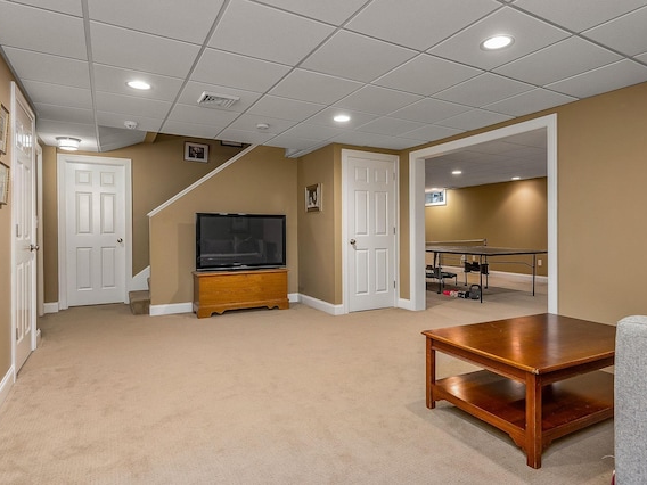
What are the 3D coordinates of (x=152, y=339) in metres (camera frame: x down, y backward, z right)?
(0.97, -4.12, -1.70)

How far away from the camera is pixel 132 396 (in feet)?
8.81

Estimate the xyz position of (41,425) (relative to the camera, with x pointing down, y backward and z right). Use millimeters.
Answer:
(1009, -2298, -1555)

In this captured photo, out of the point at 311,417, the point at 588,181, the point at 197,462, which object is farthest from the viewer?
the point at 588,181

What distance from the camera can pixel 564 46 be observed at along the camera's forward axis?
2448 mm

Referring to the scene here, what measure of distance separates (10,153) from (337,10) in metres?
2.45

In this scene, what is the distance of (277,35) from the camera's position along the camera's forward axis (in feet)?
7.77

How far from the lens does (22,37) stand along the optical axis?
240cm

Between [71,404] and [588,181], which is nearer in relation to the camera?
[71,404]

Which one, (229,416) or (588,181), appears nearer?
(229,416)

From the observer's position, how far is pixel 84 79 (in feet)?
10.0

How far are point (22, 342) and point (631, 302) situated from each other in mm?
4808

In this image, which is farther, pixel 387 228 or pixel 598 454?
pixel 387 228

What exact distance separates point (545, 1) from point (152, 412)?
3.07 meters

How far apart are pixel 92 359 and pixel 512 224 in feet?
28.5

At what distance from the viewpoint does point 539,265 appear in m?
8.74

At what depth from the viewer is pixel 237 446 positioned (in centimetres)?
204

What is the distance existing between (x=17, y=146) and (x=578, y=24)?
3.82 m

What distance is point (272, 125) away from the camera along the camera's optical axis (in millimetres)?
4402

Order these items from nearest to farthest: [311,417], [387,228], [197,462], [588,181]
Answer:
[197,462], [311,417], [588,181], [387,228]

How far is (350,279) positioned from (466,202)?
6.47m

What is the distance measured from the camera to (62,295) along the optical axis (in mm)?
5691

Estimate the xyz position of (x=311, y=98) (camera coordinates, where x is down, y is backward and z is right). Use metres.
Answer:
(-1.23, -3.48, -0.10)
